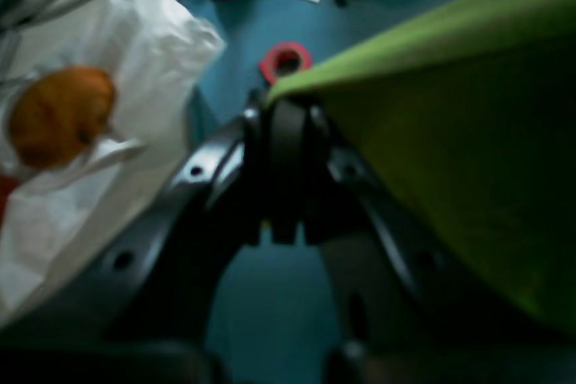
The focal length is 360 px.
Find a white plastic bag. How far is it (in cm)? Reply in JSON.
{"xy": [116, 124], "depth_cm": 33.9}
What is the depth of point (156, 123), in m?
0.333
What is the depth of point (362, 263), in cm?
7.5
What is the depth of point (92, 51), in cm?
39.6
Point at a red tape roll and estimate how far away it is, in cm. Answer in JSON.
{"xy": [285, 61], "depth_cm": 36.4}
